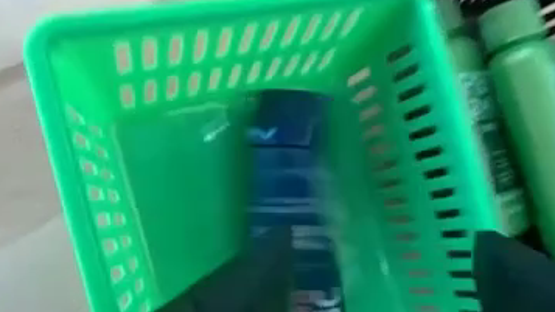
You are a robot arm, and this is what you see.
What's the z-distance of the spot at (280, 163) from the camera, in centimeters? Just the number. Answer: 18.0
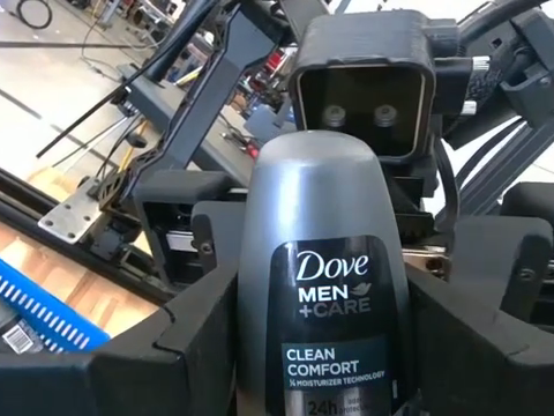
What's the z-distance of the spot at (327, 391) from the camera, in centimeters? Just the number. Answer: 7.7
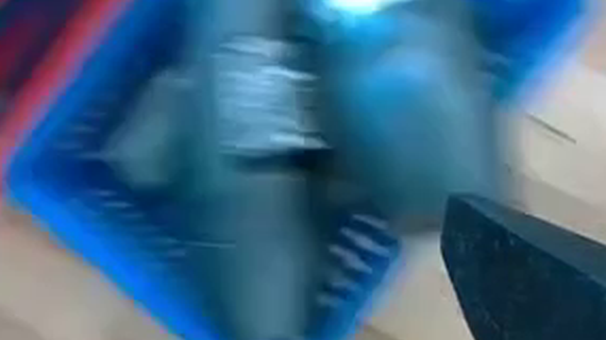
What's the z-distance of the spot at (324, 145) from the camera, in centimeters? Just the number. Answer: 19.6
